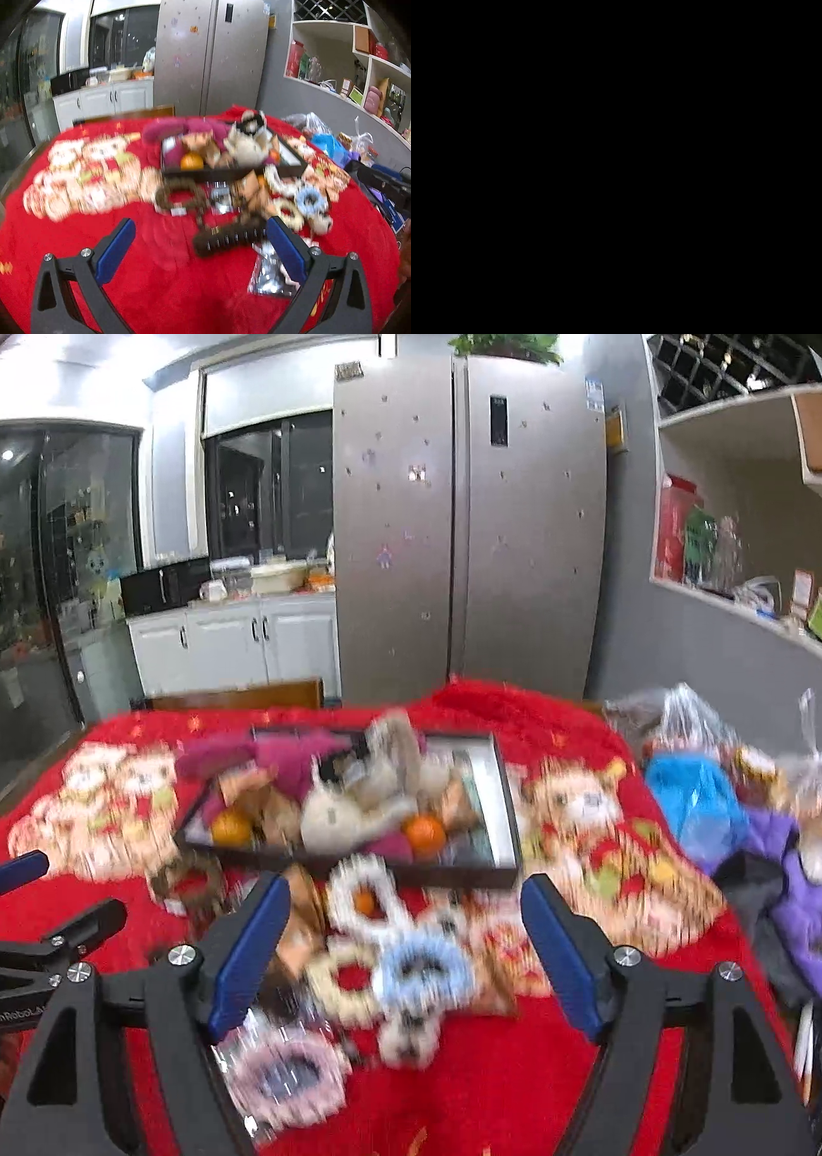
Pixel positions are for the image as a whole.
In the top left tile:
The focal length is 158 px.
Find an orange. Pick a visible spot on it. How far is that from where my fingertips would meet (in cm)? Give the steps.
Where the fingertips would meet: at (201, 213), depth ~ 13.1 cm
Orange: at (191, 161), depth ~ 26.6 cm
Forward = object depth - fingertip depth = 26.6 - 13.1 = 13.5 cm
Right of the fingertips ~ -1.6 cm
Down from the fingertips ~ -5.3 cm
Distance = sqrt(forward**2 + right**2 + down**2) = sqrt(13.5**2 + (-1.6)**2 + (-5.3)**2) = 14.6 cm
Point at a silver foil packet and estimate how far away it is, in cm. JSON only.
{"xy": [270, 280], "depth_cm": 14.6}
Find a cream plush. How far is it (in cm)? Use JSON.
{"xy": [246, 150], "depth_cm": 26.2}
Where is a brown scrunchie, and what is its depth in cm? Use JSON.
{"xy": [180, 196], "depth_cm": 24.3}
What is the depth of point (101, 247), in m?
0.069
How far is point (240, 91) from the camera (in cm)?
119.6
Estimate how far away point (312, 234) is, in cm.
19.6
